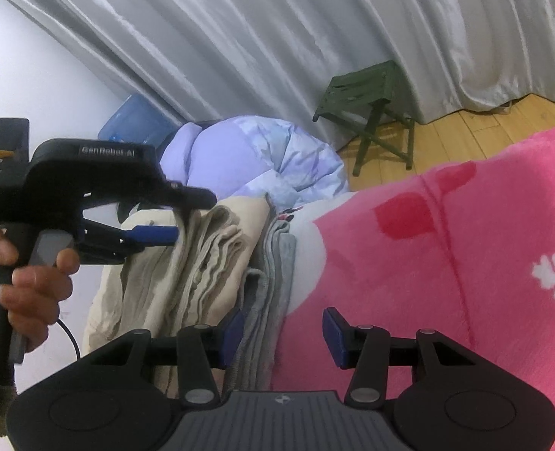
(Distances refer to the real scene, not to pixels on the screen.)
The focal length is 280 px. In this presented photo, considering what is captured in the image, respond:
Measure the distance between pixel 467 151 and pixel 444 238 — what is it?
82.7cm

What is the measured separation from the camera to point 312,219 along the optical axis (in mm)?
266

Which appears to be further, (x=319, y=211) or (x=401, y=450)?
(x=319, y=211)

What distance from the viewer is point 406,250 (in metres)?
0.193

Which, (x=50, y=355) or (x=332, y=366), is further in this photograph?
(x=50, y=355)

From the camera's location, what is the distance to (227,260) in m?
0.202

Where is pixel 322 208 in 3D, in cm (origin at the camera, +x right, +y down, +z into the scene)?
(4.3, -1.6, 27.3)

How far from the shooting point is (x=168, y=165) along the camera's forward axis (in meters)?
0.637

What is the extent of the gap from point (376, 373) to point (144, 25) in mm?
1245

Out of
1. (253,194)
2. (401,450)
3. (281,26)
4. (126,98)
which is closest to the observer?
(401,450)

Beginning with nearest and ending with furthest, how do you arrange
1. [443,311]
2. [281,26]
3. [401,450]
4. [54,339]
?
[401,450] < [443,311] < [54,339] < [281,26]

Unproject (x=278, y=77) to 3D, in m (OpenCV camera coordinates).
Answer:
(0.003, -0.554, 0.965)

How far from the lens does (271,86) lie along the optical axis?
0.983 metres

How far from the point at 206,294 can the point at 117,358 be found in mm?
112

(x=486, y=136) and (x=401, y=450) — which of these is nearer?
(x=401, y=450)

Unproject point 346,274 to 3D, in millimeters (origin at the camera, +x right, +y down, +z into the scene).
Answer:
(52, 37, 211)

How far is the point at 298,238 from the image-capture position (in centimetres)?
25.9

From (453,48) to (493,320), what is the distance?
997 mm

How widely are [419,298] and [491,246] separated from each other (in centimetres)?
6.5

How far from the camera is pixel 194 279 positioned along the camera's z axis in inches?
7.33

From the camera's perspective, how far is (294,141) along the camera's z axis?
2.138 feet

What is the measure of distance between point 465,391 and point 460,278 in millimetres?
134

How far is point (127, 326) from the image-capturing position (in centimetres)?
21.3
